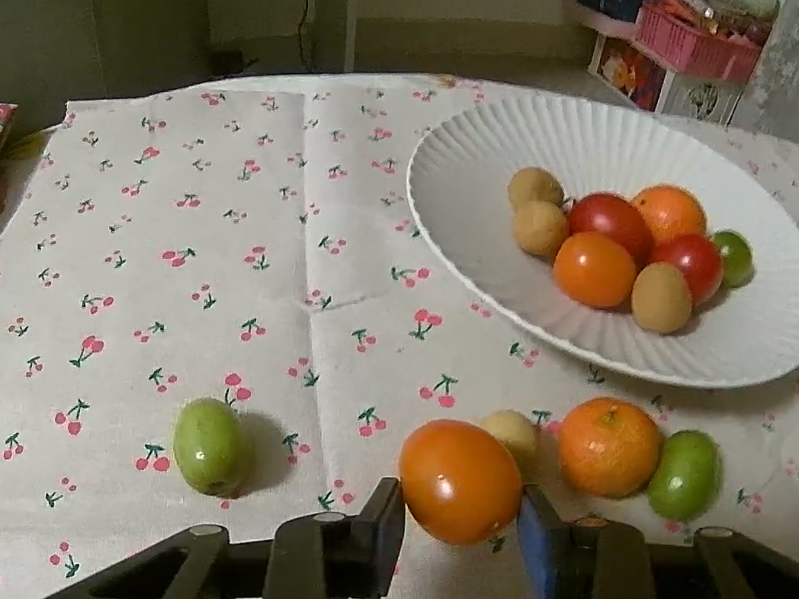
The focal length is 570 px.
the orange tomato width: 3.5 cm
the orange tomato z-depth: 13.7 cm
